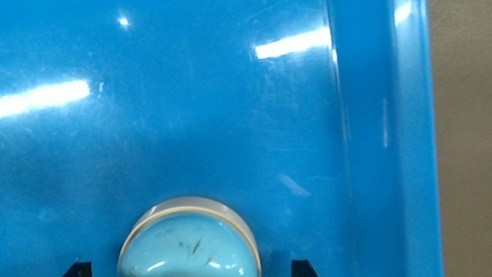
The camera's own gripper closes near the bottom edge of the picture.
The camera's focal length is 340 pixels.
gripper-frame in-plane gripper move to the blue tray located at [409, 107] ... 8.1 centimeters right and 7.7 centimeters up
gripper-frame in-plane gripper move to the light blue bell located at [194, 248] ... 0.3 centimeters right and 2.4 centimeters up
